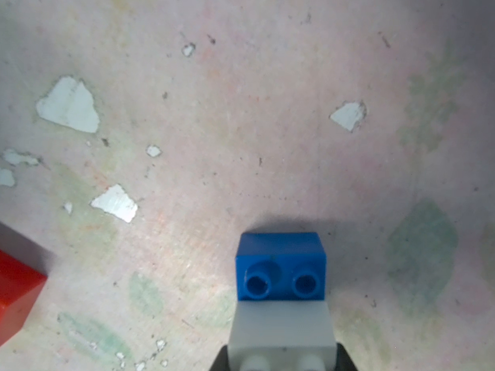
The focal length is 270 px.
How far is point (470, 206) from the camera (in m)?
0.11
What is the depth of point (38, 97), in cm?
9.7
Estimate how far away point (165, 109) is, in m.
0.10
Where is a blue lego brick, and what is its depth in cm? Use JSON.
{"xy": [281, 261], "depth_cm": 9.2}
